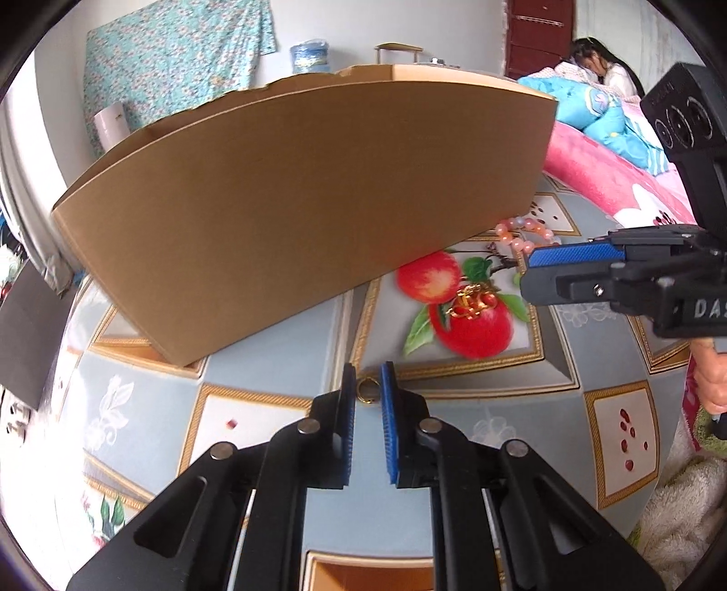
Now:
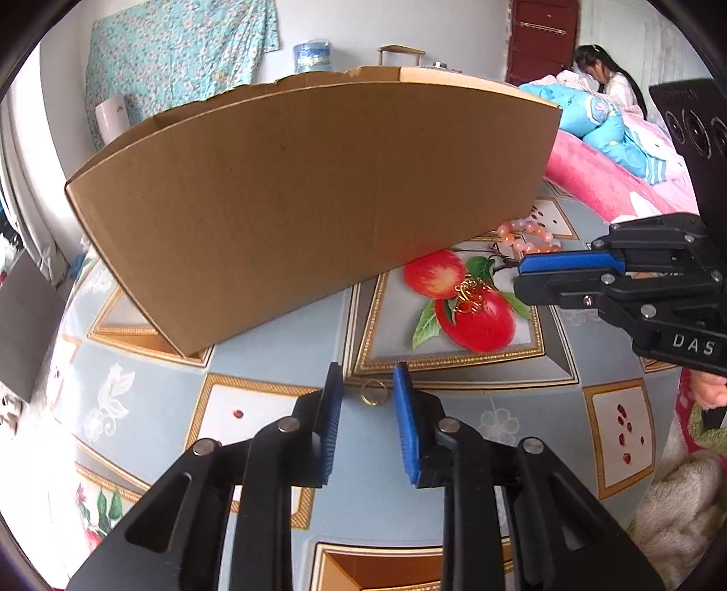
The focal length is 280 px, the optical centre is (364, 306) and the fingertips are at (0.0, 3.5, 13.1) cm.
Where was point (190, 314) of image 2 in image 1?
[181, 327]
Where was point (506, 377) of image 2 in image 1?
[502, 384]
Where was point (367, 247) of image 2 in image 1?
[358, 252]
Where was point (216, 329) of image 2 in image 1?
[209, 340]
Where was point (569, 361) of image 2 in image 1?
[570, 365]
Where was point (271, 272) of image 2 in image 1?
[256, 283]
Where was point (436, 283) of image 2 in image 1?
[430, 287]
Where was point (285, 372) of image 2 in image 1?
[277, 382]
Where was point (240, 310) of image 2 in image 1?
[232, 321]
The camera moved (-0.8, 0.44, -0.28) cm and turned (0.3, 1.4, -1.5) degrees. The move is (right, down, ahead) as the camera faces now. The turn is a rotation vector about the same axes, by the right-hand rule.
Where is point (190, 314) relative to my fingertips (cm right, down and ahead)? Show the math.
In image 1: (181, 327)
Lens distortion: too large to triangulate
Estimated depth: about 11.4 cm
Right of the camera: about -8.2 cm
Down from the camera: about 0.4 cm
Offset = (right, down, depth) - fingertips = (-8.2, 0.4, 11.4) - (0.0, 3.5, 13.1) = (-8.2, -3.1, -1.7) cm
If I closed now, would that point be between the fingertips? no
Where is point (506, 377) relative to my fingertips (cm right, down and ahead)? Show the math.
In image 1: (502, 384)
Lens distortion: noticeable, but triangulation still works here
With the camera's turn undone = (502, 384) rotated by (-0.3, -1.4, 1.5) degrees = (492, 388)
Shift in x = 492 - 506 = -14 px
Pixels from centre = 492 - 364 = 128 px
Depth = (focal length * move right - pixels from centre * move ahead) / shift = (280 * (-0.8) - 128 * (-0.28)) / (-14) = (-224 - (-35.84)) / (-14) = -188.16 / (-14) = 13.4 cm
Right of the camera: about 7.7 cm
Down from the camera: about 3.8 cm
Offset = (right, down, depth) - fingertips = (7.7, 3.8, 13.4) - (0.0, 3.5, 13.1) = (7.7, 0.3, 0.3) cm
If I closed now, would that point be between the fingertips? no
